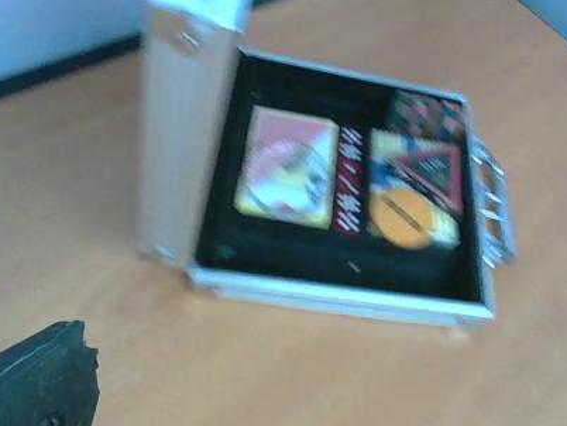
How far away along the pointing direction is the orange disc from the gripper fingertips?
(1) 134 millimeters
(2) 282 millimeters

2

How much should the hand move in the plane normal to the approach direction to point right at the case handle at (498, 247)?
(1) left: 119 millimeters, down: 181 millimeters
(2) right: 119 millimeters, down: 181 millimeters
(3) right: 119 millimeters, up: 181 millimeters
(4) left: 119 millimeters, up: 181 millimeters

2

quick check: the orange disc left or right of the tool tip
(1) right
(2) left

1

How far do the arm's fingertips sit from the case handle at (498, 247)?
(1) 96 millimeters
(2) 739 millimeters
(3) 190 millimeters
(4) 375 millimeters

4

